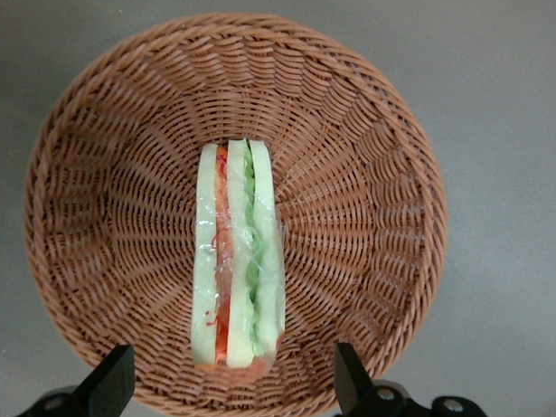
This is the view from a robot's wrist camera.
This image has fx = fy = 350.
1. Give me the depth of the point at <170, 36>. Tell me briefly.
The camera sees the point at <170, 36> at a depth of 217 mm.
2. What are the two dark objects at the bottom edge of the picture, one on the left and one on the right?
Gripper fingers
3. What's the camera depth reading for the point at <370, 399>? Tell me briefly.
The depth of the point at <370, 399> is 103 mm.
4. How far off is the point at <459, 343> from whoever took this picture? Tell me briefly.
The distance from the camera to the point at <459, 343> is 307 mm.
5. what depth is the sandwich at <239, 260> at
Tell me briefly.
The sandwich at <239, 260> lies at roughly 198 mm from the camera.
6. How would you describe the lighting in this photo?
The lighting is soft and fairly even, with slightly darker corners.
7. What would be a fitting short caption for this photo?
Wrapped sandwich in a wicker basket
